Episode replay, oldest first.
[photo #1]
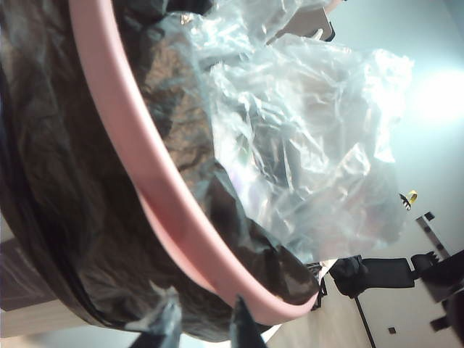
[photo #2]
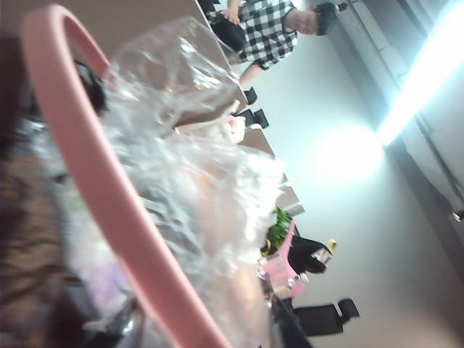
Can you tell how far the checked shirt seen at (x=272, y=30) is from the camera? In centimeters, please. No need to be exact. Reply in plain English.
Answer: 211 cm or so.
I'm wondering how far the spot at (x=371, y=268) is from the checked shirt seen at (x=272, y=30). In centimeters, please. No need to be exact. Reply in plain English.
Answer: It's about 382 cm.
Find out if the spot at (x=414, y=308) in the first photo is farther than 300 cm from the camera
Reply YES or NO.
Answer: YES
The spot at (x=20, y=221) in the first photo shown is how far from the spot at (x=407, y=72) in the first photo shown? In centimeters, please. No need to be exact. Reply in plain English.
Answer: Somewhere around 21 cm.
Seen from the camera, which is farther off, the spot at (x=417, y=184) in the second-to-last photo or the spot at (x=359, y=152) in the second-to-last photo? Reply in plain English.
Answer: The farther one is the spot at (x=417, y=184) in the second-to-last photo.
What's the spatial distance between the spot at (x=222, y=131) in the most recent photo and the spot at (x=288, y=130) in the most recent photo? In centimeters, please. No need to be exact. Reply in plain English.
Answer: About 429 cm, straight-line.
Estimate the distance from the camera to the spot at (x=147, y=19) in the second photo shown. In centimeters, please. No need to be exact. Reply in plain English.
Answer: I'd say 59 cm.
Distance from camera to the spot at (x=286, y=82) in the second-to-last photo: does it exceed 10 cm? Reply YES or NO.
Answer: YES
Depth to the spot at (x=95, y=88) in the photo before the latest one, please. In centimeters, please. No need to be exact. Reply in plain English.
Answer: The spot at (x=95, y=88) in the photo before the latest one sits about 11 cm away.
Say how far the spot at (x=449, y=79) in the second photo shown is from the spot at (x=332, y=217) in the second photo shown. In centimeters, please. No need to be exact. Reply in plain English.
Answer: About 241 cm.
